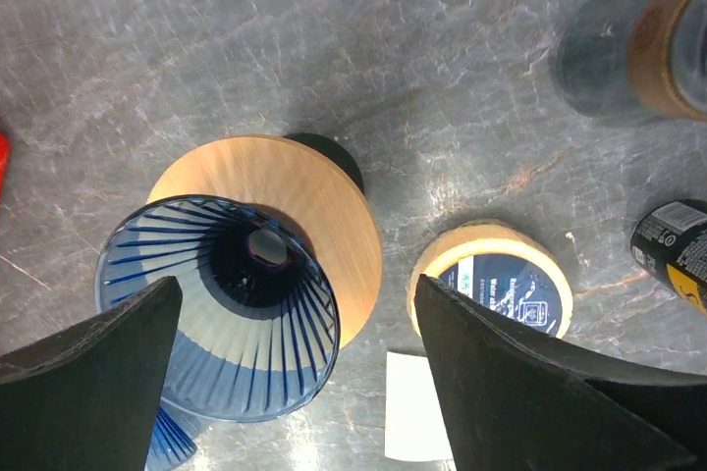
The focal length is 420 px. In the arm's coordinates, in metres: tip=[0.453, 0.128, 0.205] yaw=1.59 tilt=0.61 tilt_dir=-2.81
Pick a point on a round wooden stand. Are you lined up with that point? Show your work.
Round wooden stand: pixel (268, 172)
Going straight down, the gripper lands at: (319, 244)
Gap right in the picture ≈ -0.022 m
Gap up in the picture ≈ 0.032 m
Picture right, in the arm's axes = (cos(yaw), sin(yaw)) = (cos(1.59), sin(1.59)) = (-0.019, 1.000)
Picture up, in the arm's axes = (-sin(yaw), cos(yaw)) = (-1.000, -0.019)
Move = gap right × picture right + gap up × picture up = -0.022 × (-0.019, 1.000) + 0.032 × (-1.000, -0.019) = (-0.032, -0.023) m
New position = tip + move = (0.453, 0.128) + (-0.032, -0.023) = (0.421, 0.105) m
Distance to move = √((-0.032)² + (-0.023)²) = 0.039 m
Lined up (within 0.02 m)? 0.039 ≥ 0.02, so no
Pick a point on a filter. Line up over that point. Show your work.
Filter: pixel (256, 342)
Going straight down, the gripper lands at: (319, 244)
Gap right in the picture ≈ -0.024 m
Gap up in the picture ≈ -0.040 m
Picture right, in the arm's axes = (cos(yaw), sin(yaw)) = (cos(1.59), sin(1.59)) = (-0.019, 1.000)
Picture up, in the arm's axes = (-sin(yaw), cos(yaw)) = (-1.000, -0.019)
Move = gap right × picture right + gap up × picture up = -0.024 × (-0.019, 1.000) + (-0.040) × (-1.000, -0.019) = (0.040, -0.023) m
New position = tip + move = (0.453, 0.128) + (0.040, -0.023) = (0.493, 0.105) m
Distance to move = √(0.040² + (-0.023)²) = 0.046 m
Lined up already (within 0.02 m)? 0.046 ≥ 0.02, so no
